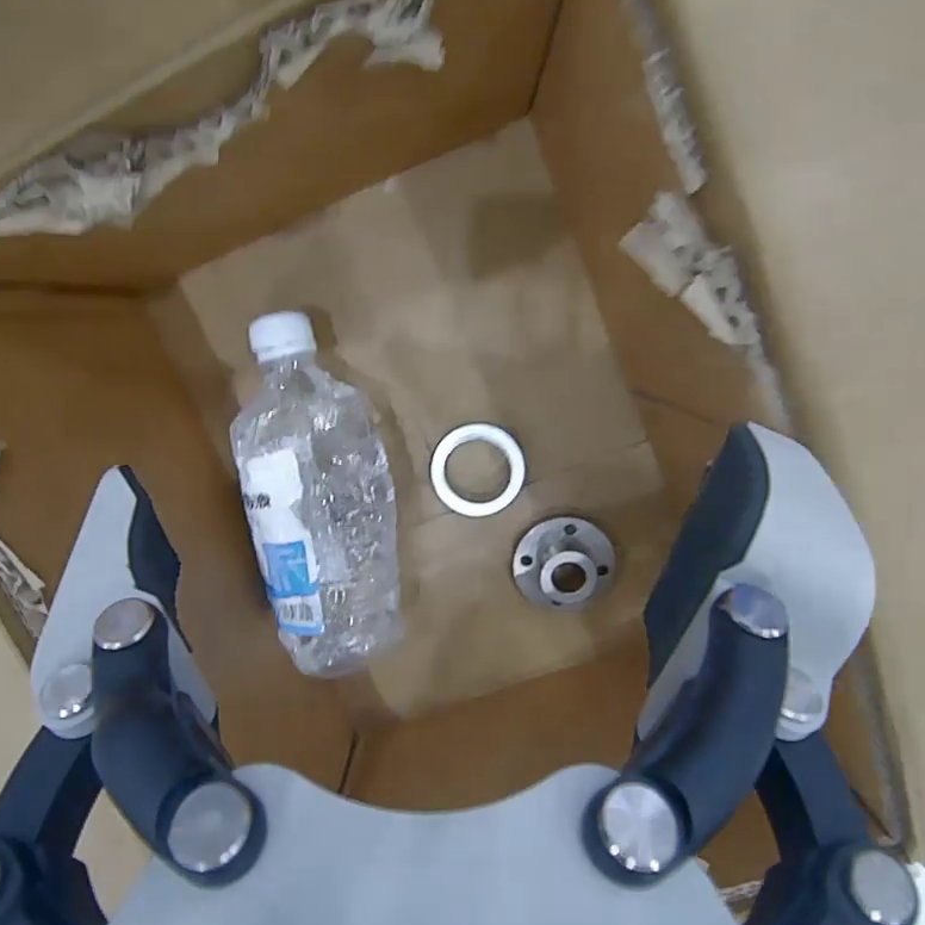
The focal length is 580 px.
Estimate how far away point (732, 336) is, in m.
0.151
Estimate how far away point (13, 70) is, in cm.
13.0
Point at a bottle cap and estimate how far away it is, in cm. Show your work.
Position in the image: (274, 335)
Edges: (250, 341), (312, 328)
Span in the image = sqrt((312 - 250)**2 + (341 - 328)**2) = 63 px
True span ~ 2.8 cm
Distance from the camera = focal length * true span / span in the image = 580 * 2.8 / 63 = 25.8 cm
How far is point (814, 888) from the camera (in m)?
0.065
